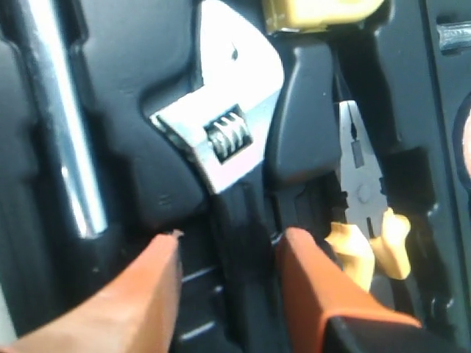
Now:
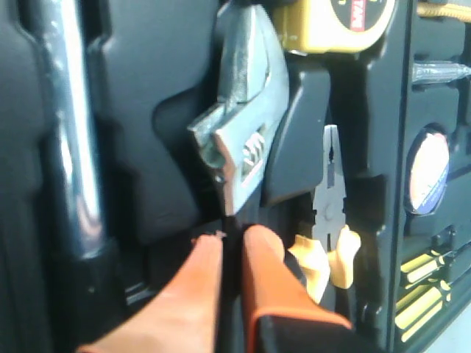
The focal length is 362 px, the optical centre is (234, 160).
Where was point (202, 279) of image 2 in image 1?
moved
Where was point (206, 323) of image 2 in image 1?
on the gripper
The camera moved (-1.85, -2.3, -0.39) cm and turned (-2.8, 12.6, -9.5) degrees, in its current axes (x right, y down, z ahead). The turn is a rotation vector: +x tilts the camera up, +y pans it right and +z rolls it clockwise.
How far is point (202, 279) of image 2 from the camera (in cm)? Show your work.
Match in image 1: it moved, so can't triangulate
Depth ≈ 8.5 cm
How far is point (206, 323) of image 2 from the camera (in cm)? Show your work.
Match in image 1: it moves with the camera, so can't triangulate
Depth ≈ 6.9 cm
